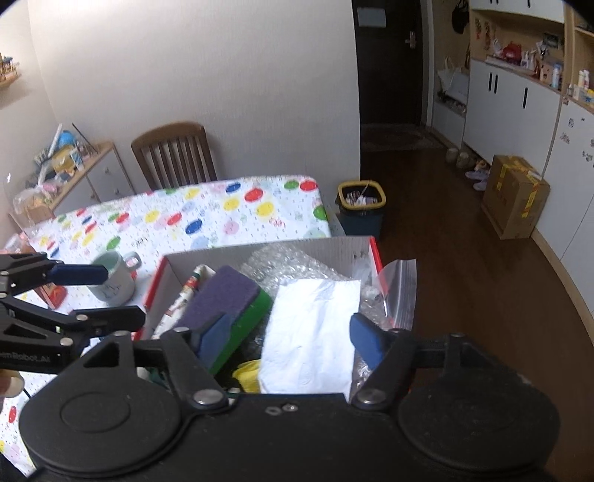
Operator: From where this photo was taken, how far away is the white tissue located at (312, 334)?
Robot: 224 mm.
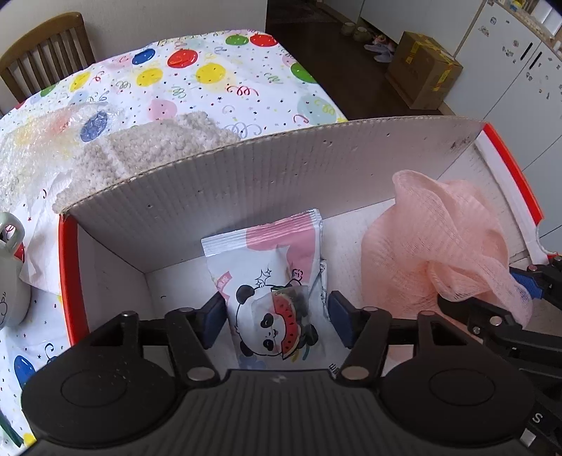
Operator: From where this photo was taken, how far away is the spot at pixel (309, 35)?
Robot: 1611 mm.
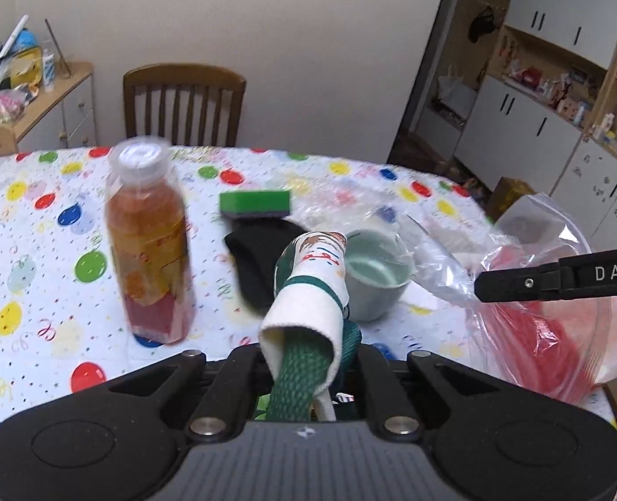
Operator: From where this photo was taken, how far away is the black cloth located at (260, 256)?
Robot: 335 mm.
